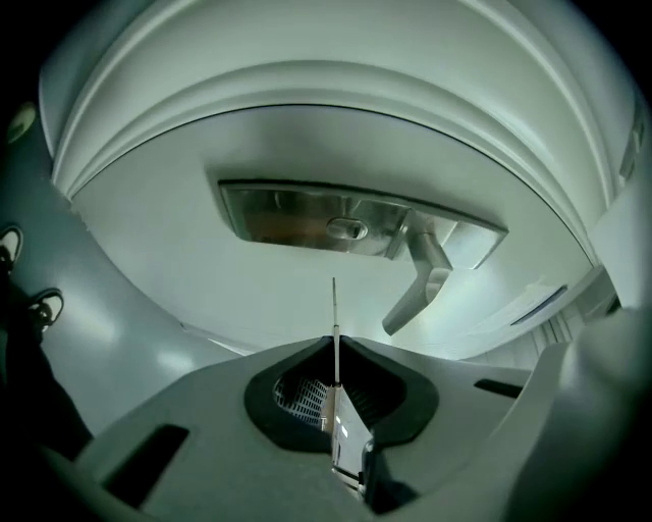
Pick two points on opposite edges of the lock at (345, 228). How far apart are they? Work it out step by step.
Real span ≈ 3.8 cm
Edges: (326, 228), (367, 228)
Span in the image = 367 − 326 = 41 px
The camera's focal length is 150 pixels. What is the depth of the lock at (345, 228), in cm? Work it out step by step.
Distance = focal length × real span / span in the image = 150 × 3.8 / 41 = 13.9 cm
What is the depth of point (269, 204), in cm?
12.9
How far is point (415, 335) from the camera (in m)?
0.422
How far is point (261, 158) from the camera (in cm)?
10.6
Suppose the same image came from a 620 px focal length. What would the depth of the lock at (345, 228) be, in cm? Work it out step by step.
Distance = focal length × real span / span in the image = 620 × 3.8 / 41 = 57.5 cm
